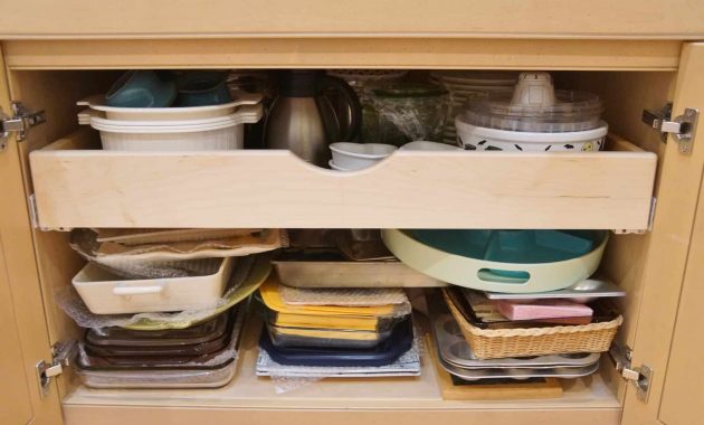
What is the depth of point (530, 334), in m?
0.768
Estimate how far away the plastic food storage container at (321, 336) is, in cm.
83.3
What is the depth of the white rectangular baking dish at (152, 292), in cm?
76.5
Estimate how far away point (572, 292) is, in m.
0.767
